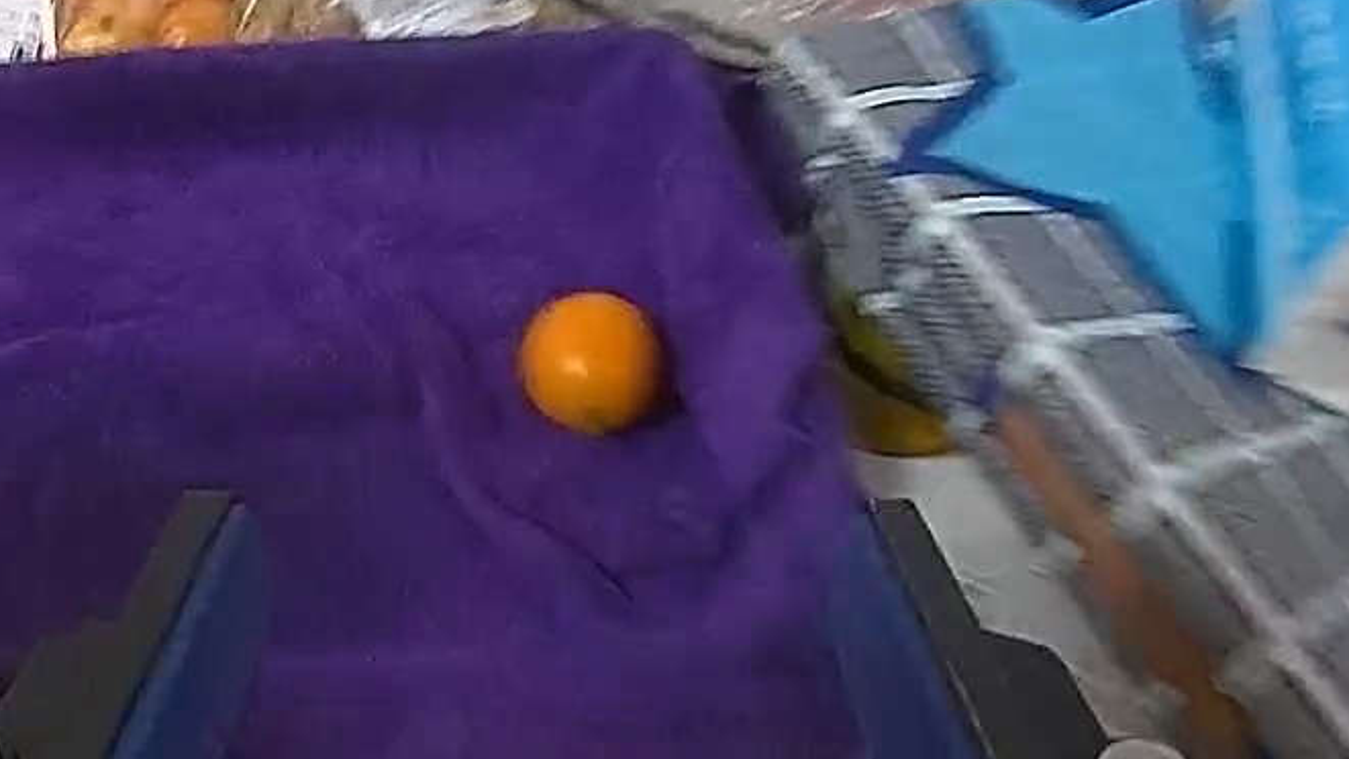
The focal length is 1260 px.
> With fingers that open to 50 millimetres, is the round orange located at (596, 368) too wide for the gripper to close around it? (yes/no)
no
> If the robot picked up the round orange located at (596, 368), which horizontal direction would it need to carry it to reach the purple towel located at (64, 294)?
left
